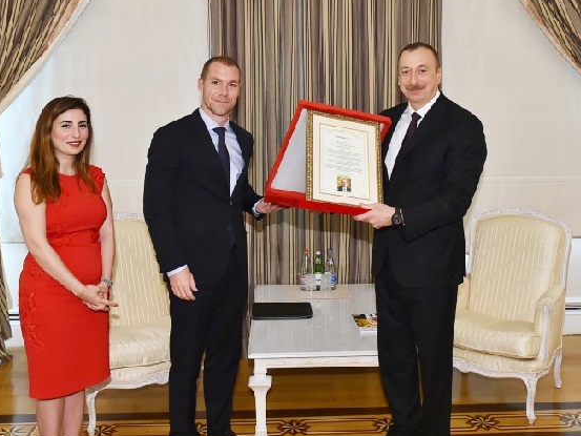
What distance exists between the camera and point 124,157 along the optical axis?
5132mm

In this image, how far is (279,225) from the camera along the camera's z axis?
5109 millimetres

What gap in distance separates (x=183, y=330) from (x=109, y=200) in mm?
667

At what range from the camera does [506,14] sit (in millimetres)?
5254

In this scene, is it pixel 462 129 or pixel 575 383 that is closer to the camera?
pixel 462 129

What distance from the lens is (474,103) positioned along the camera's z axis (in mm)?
5285

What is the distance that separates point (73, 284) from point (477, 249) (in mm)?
2795

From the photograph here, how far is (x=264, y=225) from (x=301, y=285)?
521 millimetres

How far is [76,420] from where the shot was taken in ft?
10.3

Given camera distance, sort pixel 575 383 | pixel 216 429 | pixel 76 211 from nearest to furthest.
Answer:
pixel 76 211 → pixel 216 429 → pixel 575 383

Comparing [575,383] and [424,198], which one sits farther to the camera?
[575,383]

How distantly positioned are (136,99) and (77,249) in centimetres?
229

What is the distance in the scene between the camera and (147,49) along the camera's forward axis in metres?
5.07

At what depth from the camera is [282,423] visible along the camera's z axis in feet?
12.9

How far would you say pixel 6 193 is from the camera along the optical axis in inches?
202

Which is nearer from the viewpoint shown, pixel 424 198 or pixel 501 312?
pixel 424 198

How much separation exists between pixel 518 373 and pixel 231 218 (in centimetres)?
186

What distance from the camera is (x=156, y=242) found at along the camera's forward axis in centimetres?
321

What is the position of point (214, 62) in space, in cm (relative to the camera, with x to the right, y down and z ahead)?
(-33, -68, 323)

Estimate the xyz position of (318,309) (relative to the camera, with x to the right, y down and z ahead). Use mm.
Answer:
(167, 538, 4352)

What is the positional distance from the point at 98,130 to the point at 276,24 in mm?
1425

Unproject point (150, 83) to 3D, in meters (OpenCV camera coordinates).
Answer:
(-0.97, -0.93, 5.10)

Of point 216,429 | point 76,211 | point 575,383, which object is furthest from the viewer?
point 575,383
